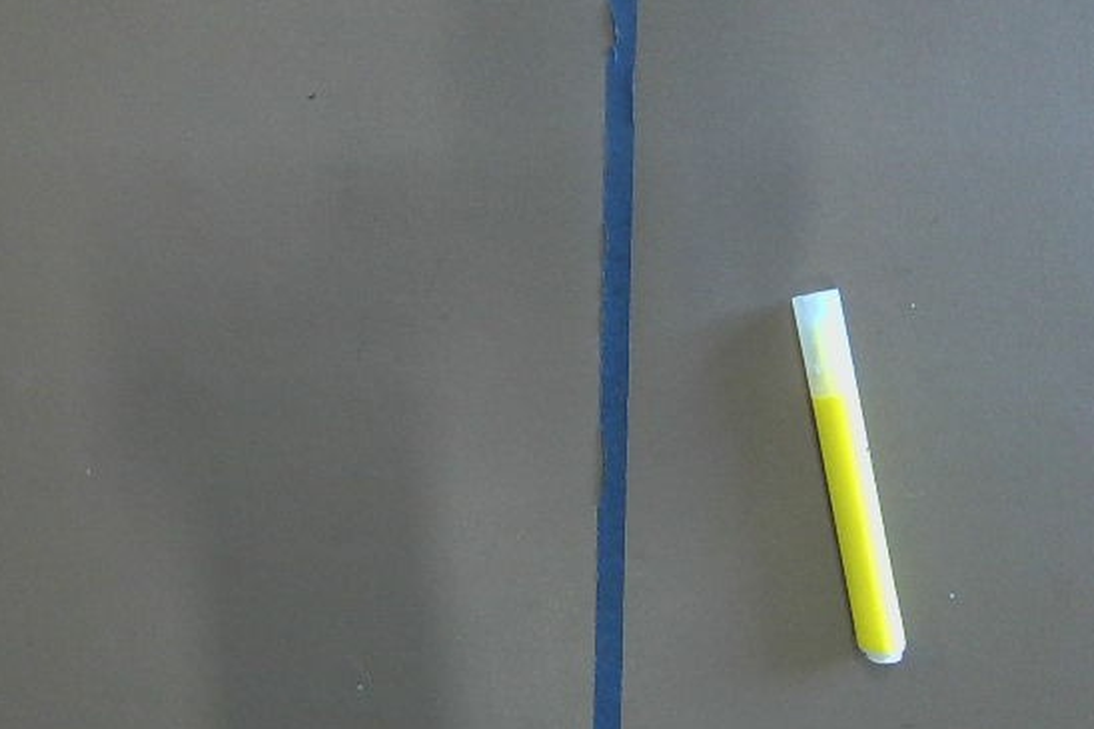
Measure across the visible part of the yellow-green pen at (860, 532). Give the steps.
True span: about 13.2 cm
Edges: (815, 294), (885, 661)
Span in the image = sqrt((885 - 815)^2 + (661 - 294)^2) = 374 px
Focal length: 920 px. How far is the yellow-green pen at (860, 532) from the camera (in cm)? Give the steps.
Distance from the camera = focal length * true span / span in the image = 920 * 13.2 / 374 = 32.5 cm
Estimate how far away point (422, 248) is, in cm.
33.3
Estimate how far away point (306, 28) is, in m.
0.33
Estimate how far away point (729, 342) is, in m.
0.33
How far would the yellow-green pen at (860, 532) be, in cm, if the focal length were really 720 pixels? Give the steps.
Distance from the camera = focal length * true span / span in the image = 720 * 13.2 / 374 = 25.4 cm
